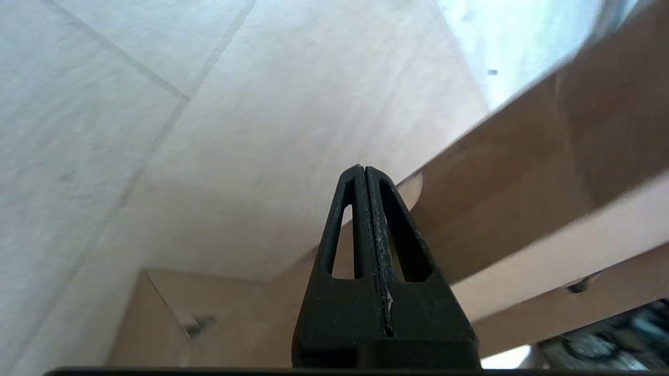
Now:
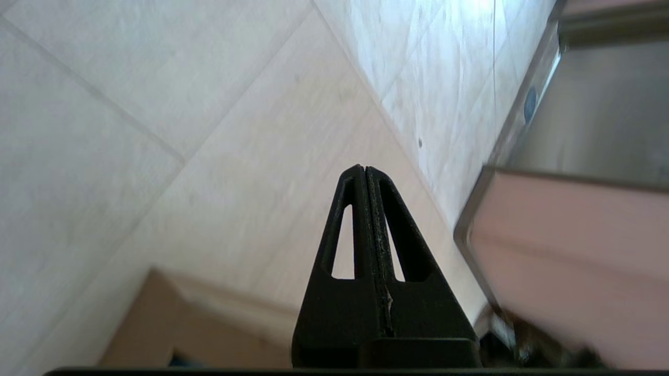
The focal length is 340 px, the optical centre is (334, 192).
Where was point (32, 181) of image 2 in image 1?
out of view
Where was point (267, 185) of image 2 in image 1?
[304, 131]
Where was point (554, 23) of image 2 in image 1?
out of view
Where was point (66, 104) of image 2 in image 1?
out of view
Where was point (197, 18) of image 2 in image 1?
out of view
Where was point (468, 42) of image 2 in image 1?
out of view
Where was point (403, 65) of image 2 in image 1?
out of view
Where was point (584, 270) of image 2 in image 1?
out of view
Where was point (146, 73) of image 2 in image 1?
out of view
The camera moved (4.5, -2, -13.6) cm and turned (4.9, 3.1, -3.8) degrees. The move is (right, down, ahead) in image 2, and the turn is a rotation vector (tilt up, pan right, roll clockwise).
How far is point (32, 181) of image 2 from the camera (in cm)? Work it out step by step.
Same point in image 1: out of view, so can't triangulate
Depth by eye ≈ 27.5 cm
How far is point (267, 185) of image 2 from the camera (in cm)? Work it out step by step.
Same point in image 1: (304, 131)
Lens distortion: small
With the camera's turn undone = (304, 131) rotated by (-4.9, -3.1, 3.8) degrees = (289, 158)
Disparity in y = 158 - 185 = -27 px
Pixels from centre = 158 - 192 = -34 px
Depth = (focal length × move down - pixels from centre × move ahead) / disparity = (340 × (-2) - (-34) × (-13.6)) / (-27) = (-680 - 462.4) / (-27) = -1142.4 / (-27) = 42.3 cm
